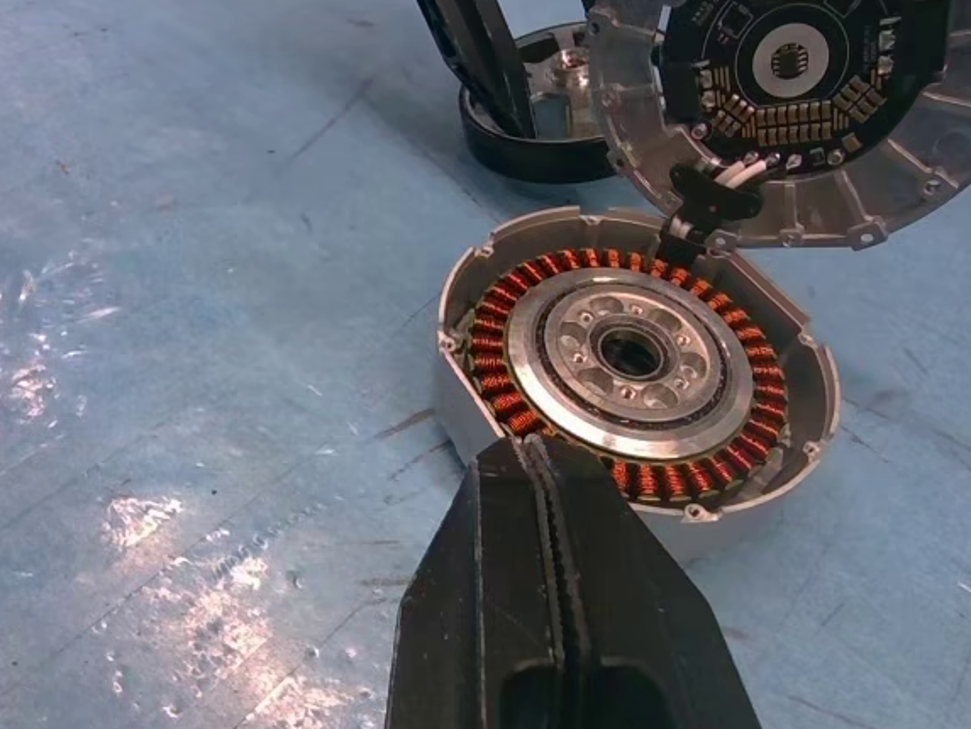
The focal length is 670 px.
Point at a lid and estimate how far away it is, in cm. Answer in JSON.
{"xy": [466, 24], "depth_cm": 20.6}
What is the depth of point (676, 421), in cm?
14.1
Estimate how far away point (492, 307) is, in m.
0.16
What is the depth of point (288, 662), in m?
0.13
